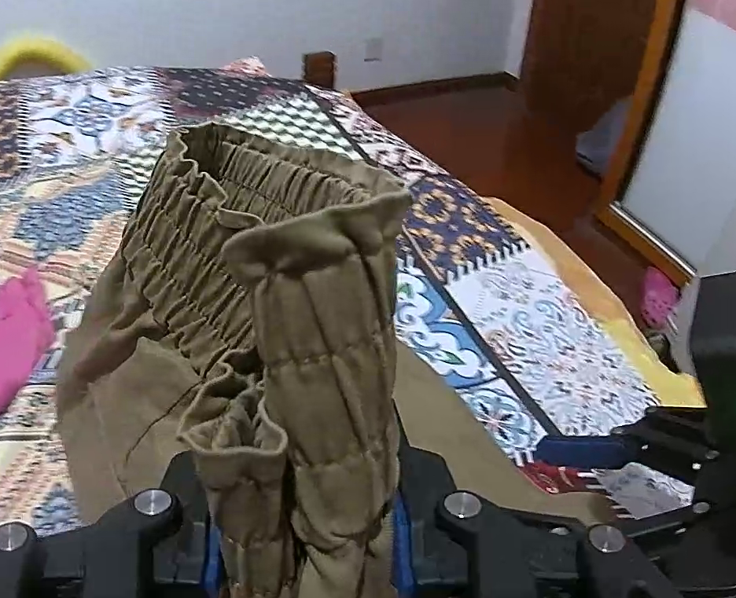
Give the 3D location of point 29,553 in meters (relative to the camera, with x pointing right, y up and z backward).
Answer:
(-0.054, -0.043, -0.057)

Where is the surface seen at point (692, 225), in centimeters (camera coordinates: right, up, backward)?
(93.8, 20.3, -115.0)

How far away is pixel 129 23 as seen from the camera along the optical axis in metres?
1.142

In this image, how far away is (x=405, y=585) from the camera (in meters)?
0.070

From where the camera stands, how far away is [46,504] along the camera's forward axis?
209 mm

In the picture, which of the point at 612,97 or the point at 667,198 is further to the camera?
the point at 612,97

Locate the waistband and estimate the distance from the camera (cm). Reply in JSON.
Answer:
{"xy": [307, 335], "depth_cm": 7.5}

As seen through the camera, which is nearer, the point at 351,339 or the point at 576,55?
the point at 351,339

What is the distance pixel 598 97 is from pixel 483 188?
0.821m

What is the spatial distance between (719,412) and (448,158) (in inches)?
66.16

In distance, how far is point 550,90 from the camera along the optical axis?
2024 mm

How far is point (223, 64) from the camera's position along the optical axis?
4.689 ft

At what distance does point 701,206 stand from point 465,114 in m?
1.144

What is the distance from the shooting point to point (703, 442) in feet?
0.597

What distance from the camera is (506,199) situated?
1.556 metres

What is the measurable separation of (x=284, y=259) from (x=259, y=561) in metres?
0.057

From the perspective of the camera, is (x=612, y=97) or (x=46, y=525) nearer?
(x=46, y=525)

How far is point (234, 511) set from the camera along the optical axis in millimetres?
77
